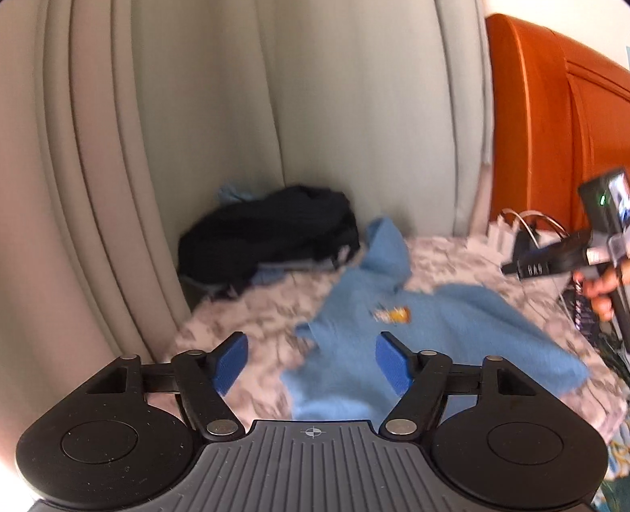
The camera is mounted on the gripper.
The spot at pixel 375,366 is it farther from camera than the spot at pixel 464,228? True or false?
False.
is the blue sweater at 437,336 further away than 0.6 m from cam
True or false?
False.
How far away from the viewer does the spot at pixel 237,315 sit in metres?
About 0.480 m.
